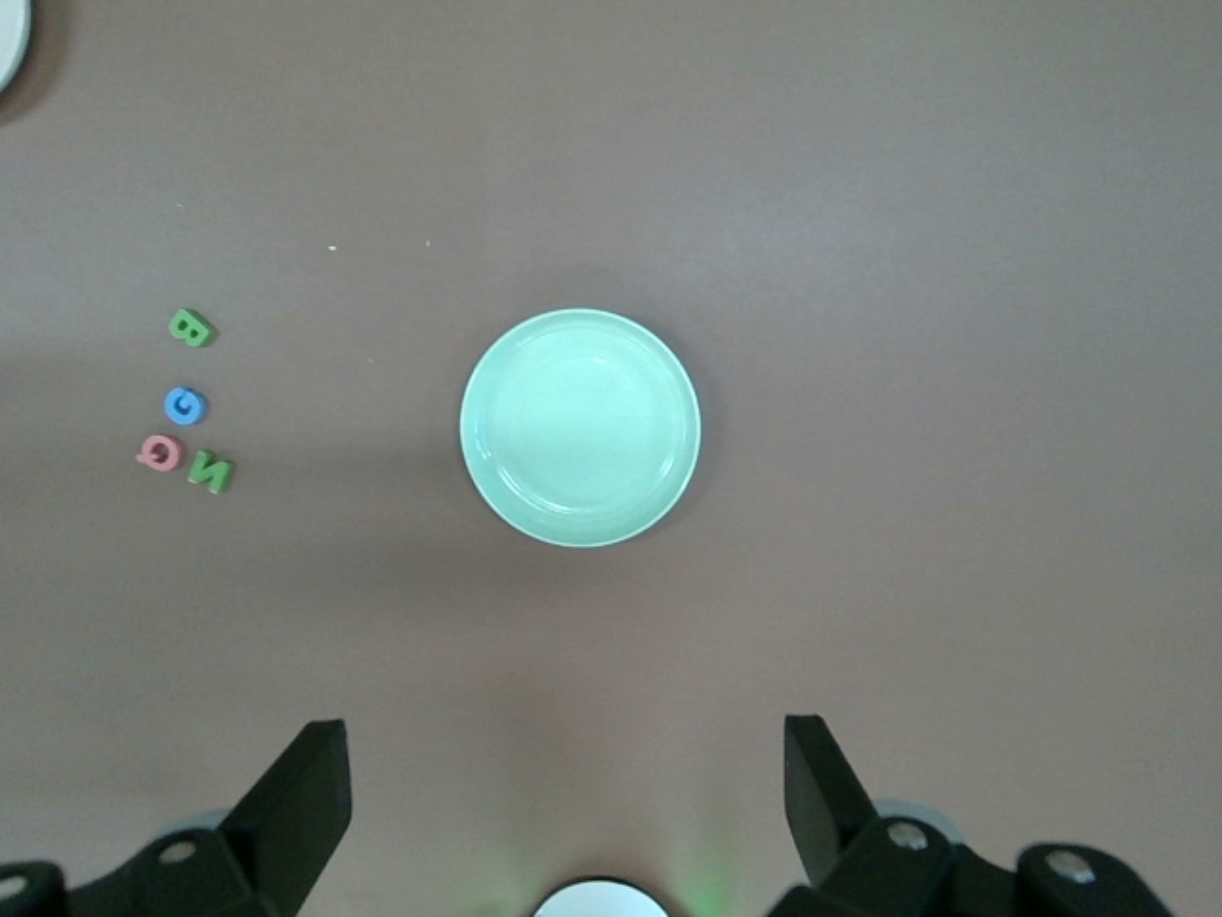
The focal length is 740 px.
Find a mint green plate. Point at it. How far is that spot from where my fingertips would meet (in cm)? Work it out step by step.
Where the fingertips would meet: at (566, 730), depth ≈ 16.4 cm
Mint green plate: at (579, 421), depth ≈ 62.9 cm
Forward = object depth − fingertip depth = 62.9 − 16.4 = 46.5 cm
Right of the fingertips ≈ -2.0 cm
Down from the fingertips ≈ -9.4 cm
Distance = √(forward² + right² + down²) = √(46.5² + (-2.0)² + (-9.4)²) = 47.5 cm
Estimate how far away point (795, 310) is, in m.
0.605
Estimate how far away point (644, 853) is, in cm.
70.0
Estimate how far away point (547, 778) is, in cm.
69.2
